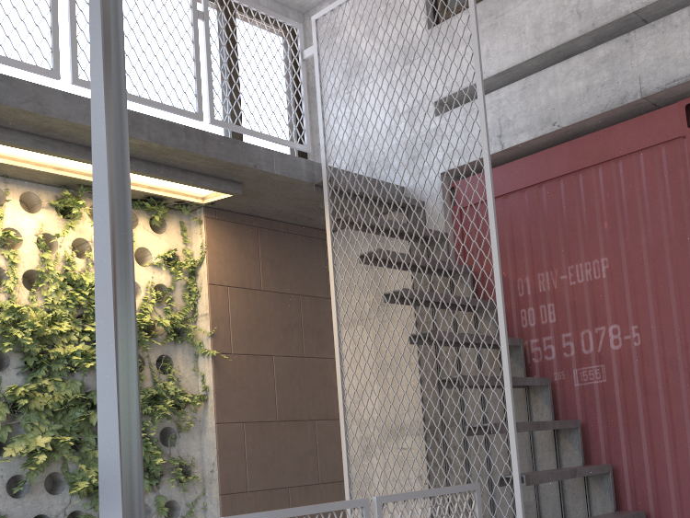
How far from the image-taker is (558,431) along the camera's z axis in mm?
5155

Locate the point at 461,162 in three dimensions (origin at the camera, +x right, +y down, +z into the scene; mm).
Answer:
(856, -699, 6029)

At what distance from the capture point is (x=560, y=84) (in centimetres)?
550

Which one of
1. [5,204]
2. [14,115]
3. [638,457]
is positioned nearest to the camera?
[14,115]

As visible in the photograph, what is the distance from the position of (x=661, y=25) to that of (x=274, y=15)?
252 centimetres

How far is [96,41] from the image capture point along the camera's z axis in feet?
6.24

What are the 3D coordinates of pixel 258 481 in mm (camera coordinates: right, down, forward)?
(-633, 1624, 5778)

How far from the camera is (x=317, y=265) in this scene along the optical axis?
6.70m

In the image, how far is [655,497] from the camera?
4.75 meters

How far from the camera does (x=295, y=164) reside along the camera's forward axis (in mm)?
5619

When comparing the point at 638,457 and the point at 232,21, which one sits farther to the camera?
the point at 232,21

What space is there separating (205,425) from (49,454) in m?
1.16

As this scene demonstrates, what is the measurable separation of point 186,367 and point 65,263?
1094mm

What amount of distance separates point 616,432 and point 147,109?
158 inches

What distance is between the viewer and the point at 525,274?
222 inches

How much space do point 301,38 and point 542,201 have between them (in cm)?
204

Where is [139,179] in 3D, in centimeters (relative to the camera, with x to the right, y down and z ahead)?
(-133, -50, 540)

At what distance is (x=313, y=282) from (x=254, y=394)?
44.5 inches

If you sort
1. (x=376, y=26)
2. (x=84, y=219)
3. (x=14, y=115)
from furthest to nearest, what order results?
(x=376, y=26) → (x=84, y=219) → (x=14, y=115)

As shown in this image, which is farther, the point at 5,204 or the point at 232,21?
the point at 232,21

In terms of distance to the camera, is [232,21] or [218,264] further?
[232,21]

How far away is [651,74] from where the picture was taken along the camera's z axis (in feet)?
16.5

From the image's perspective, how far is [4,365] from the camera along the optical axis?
4.99 metres
